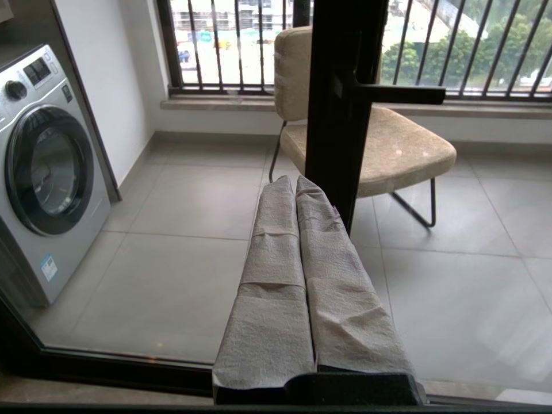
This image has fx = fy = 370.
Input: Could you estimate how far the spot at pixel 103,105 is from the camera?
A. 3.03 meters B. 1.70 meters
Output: B. 1.70 meters
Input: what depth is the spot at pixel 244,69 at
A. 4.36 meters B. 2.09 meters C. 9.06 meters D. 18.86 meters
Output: B. 2.09 meters
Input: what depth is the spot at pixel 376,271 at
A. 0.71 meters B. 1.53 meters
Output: B. 1.53 meters
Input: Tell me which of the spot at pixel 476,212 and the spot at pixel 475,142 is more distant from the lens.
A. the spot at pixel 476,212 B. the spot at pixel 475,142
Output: B. the spot at pixel 475,142
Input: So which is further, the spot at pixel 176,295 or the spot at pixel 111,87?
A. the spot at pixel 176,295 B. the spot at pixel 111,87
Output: B. the spot at pixel 111,87
